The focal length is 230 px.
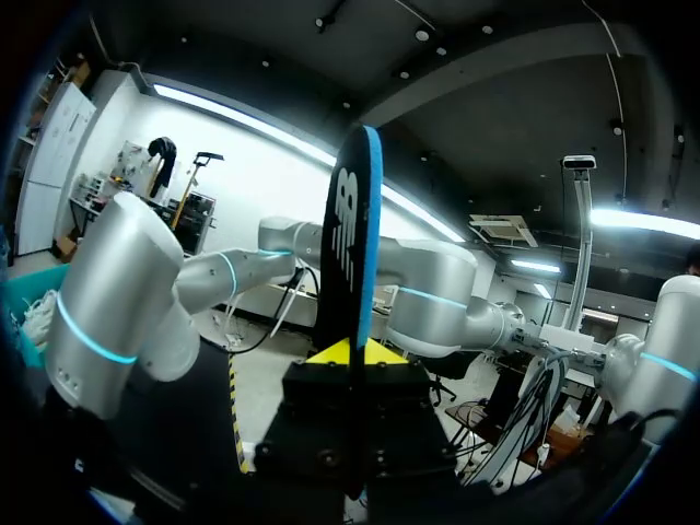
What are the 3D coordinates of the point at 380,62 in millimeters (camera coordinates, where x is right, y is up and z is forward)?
(259, 1975, 1704)

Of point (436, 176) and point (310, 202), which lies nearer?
point (310, 202)

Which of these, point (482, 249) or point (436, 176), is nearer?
point (436, 176)

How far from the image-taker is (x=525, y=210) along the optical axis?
2901 millimetres

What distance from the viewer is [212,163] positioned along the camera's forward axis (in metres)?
2.45

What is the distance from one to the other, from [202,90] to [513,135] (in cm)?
383.3

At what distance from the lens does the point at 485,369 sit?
14.080 ft

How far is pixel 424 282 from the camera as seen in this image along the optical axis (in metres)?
0.34

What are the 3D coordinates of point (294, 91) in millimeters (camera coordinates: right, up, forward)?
(-823, 2294, 2494)

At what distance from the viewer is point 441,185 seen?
3693 mm

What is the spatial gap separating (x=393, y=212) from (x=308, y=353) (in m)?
2.59

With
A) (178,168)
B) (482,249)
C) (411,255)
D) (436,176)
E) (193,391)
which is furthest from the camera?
(482,249)

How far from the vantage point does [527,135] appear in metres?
1.65

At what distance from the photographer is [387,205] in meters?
3.76

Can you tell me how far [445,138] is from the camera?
250.8 cm

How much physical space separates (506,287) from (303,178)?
568.7 cm

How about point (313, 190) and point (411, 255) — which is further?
point (313, 190)

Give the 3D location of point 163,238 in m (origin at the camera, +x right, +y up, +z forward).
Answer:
(-0.146, 0.014, 0.131)

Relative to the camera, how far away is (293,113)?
8.548ft

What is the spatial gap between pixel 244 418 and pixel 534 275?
6.07 meters

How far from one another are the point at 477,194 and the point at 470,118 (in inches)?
68.74

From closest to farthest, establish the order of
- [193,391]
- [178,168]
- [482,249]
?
1. [193,391]
2. [178,168]
3. [482,249]
